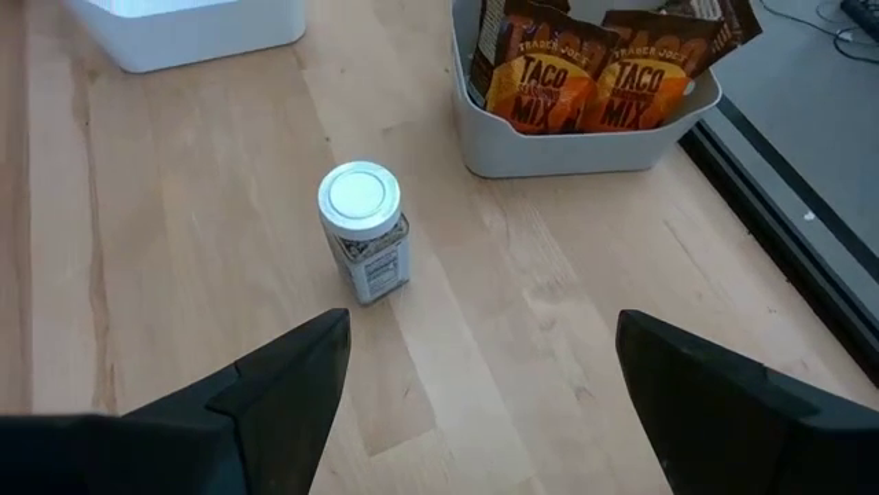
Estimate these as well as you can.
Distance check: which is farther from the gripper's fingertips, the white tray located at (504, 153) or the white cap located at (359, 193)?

The white tray

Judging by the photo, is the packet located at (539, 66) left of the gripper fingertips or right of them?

Right

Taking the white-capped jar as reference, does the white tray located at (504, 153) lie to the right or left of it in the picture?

Right

